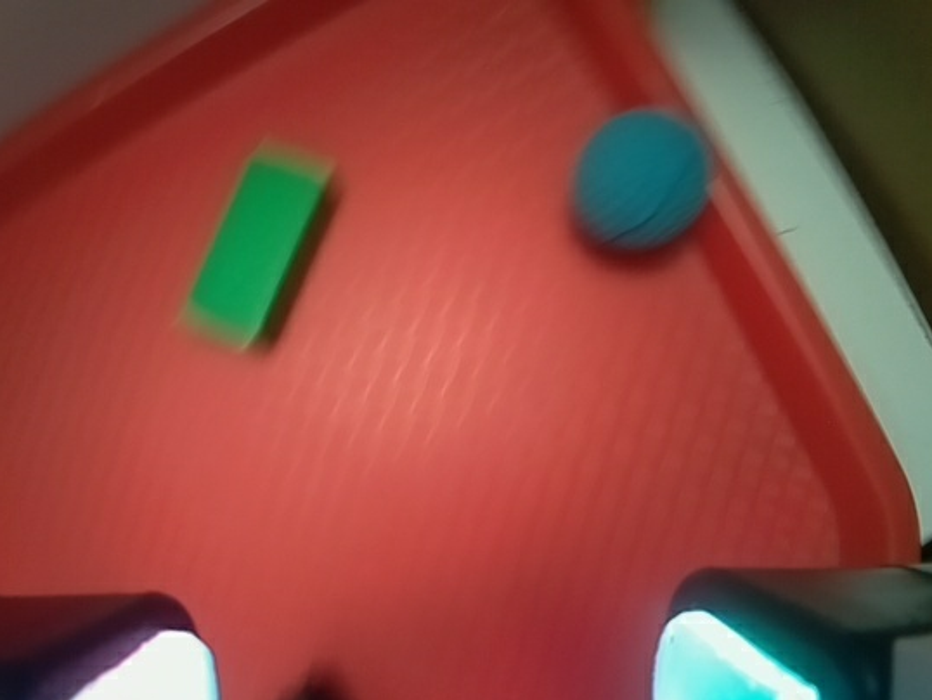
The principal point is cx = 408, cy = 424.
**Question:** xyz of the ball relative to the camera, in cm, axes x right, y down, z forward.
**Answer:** (7.0, -7.6, 16.9)

